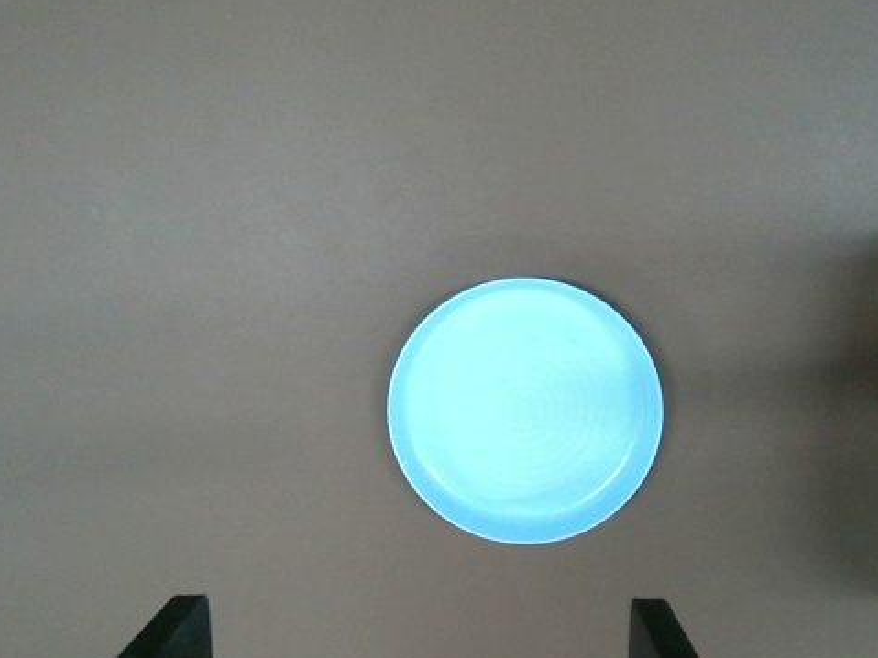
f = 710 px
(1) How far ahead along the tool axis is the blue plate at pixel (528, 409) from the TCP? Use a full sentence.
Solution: Projected onto the approach axis, the distance from the fingertips to the blue plate at pixel (528, 409) comes to 33.0 cm.
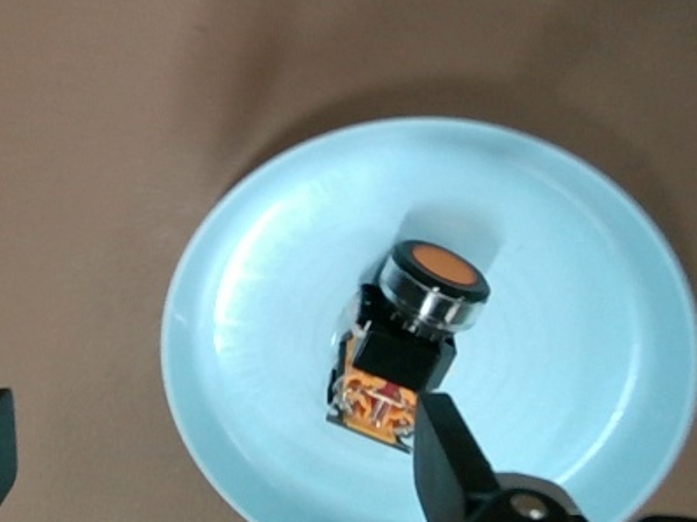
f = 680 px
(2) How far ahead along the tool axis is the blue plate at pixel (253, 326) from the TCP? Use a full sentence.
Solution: Projected onto the approach axis, the distance from the fingertips to the blue plate at pixel (253, 326) comes to 9.3 cm.
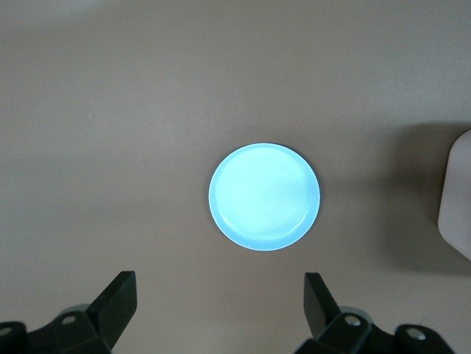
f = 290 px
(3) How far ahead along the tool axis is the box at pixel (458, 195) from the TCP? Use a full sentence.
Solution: Projected onto the approach axis, the distance from the fingertips to the box at pixel (458, 195) comes to 24.6 cm.
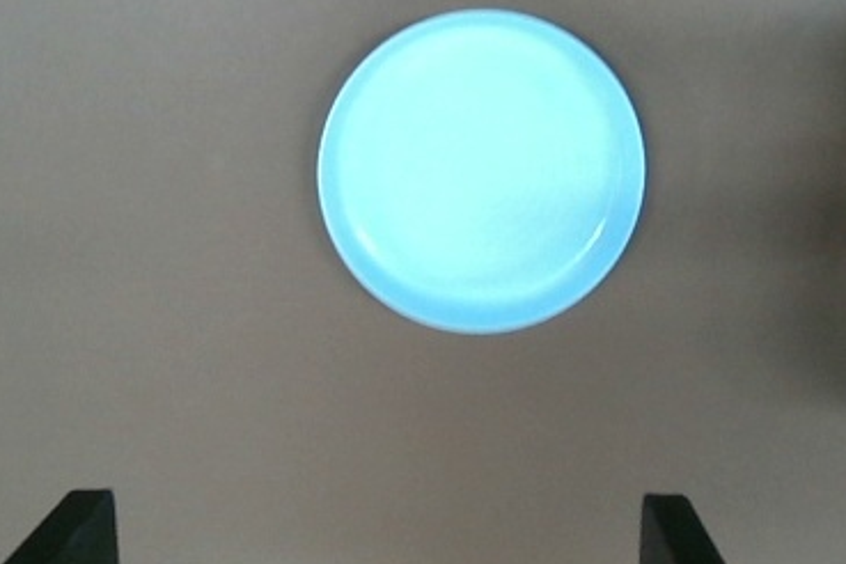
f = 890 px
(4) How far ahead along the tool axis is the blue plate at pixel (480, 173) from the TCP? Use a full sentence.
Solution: Projected onto the approach axis, the distance from the fingertips to the blue plate at pixel (480, 173) comes to 36.0 cm.
